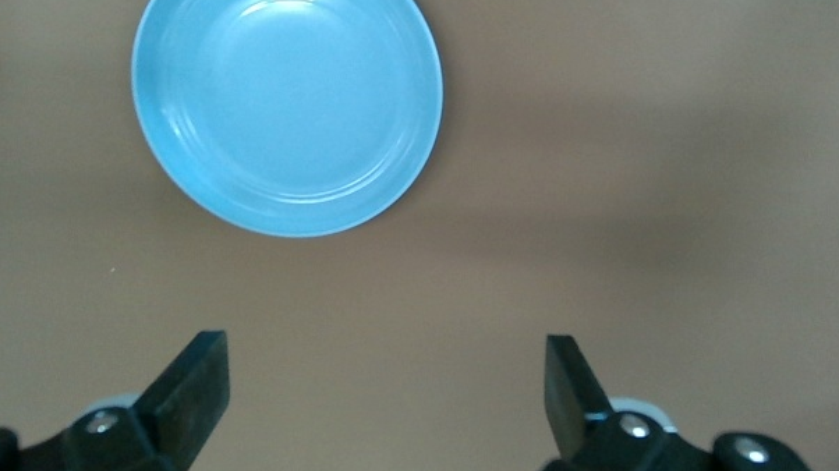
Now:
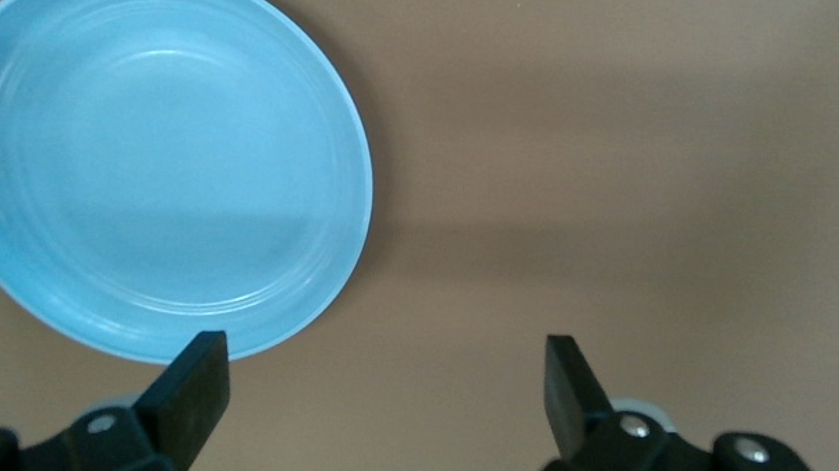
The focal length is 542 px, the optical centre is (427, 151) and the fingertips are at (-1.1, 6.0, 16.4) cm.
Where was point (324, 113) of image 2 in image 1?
[410, 51]
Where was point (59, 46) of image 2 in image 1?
out of view
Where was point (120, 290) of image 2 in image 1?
[241, 182]
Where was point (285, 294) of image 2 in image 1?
[362, 191]
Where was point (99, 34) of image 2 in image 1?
out of view
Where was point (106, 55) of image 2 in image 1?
[249, 2]
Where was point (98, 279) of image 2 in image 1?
[227, 173]
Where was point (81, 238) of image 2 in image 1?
[218, 140]
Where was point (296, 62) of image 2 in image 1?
[391, 10]
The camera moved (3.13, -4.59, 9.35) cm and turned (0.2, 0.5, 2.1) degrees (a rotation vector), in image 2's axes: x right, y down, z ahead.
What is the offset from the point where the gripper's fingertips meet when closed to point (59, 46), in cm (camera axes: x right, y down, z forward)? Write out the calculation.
In image 1: out of view, so can't triangulate
Depth ≈ 24.8 cm
Right of the camera ≈ -17.1 cm
Down from the camera ≈ -4.9 cm
Offset = (right, down, depth) - fingertips = (-17.1, -4.9, 24.8) - (-1.1, 6.0, 16.4) = (-16.0, -10.9, 8.4) cm
Would the fingertips close on that exact spot? no
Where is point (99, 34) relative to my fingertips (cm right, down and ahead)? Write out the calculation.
In image 1: out of view, so can't triangulate
Depth ≈ 24.8 cm
Right of the camera ≈ -15.2 cm
Down from the camera ≈ -5.4 cm
Offset = (right, down, depth) - fingertips = (-15.2, -5.4, 24.8) - (-1.1, 6.0, 16.4) = (-14.1, -11.4, 8.4) cm
Would the fingertips close on that exact spot? no
